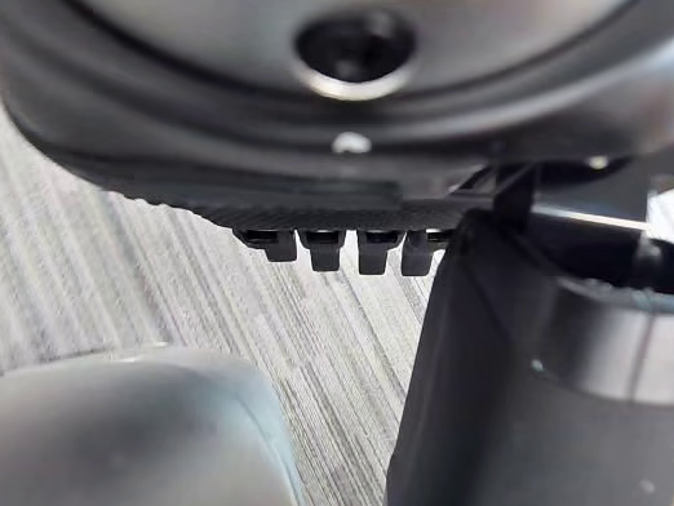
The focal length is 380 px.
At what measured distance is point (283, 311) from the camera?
579 millimetres

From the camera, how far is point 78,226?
0.50 m

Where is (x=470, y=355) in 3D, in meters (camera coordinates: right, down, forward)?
(0.019, 0.015, 0.053)

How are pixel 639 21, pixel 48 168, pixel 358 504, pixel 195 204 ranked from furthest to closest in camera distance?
1. pixel 358 504
2. pixel 48 168
3. pixel 195 204
4. pixel 639 21

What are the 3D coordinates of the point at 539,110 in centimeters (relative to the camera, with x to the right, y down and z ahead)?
(2.3, -1.6, 4.3)

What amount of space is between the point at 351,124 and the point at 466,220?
25 millimetres

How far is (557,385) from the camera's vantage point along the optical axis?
44mm

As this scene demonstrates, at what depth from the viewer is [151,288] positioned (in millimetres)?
514

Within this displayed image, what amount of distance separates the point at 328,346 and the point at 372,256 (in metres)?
0.49

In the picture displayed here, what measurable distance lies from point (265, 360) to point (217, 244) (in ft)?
0.59

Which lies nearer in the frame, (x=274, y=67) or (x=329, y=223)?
(x=274, y=67)

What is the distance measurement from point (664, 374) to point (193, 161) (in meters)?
0.07

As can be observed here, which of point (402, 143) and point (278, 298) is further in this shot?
point (278, 298)

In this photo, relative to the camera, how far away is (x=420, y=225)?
0.08 meters

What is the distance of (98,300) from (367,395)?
0.40 m

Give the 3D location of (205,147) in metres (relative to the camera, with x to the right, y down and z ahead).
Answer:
(-0.017, -0.014, 0.053)

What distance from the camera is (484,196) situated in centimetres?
6.1

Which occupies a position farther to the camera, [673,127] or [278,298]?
[278,298]

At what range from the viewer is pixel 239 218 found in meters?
0.09

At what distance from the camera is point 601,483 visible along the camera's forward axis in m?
0.05

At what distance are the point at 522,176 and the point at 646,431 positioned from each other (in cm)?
3.6

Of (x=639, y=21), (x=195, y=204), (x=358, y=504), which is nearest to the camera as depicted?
(x=639, y=21)

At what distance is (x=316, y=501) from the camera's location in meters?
0.53
